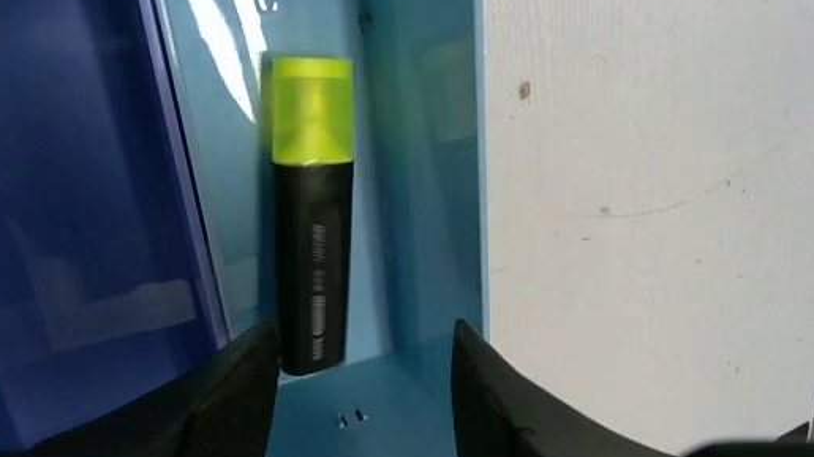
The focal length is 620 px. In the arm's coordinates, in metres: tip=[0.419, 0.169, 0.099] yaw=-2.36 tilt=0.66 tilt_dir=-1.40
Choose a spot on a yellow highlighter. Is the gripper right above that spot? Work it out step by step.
Yellow highlighter: at (313, 87)
Going straight down, the gripper lands at: (292, 249)
Offset right in the picture ≈ 0.009 m
Offset up in the picture ≈ 0.052 m
Picture right, in the arm's axes = (cos(yaw), sin(yaw)) = (cos(-2.36), sin(-2.36)) = (-0.710, -0.704)
Picture up, in the arm's axes = (-sin(yaw), cos(yaw)) = (0.704, -0.710)
Move = offset right * picture right + offset up * picture up = 0.009 * (-0.710, -0.704) + 0.052 * (0.704, -0.710) = (0.030, -0.043) m
New position = tip + move = (0.419, 0.169) + (0.030, -0.043) = (0.449, 0.126) m
Length of the move = sqrt(0.030^2 + (-0.043)^2) = 0.052 m
Lined up (within 0.02 m)? 0.052 >= 0.02, so no
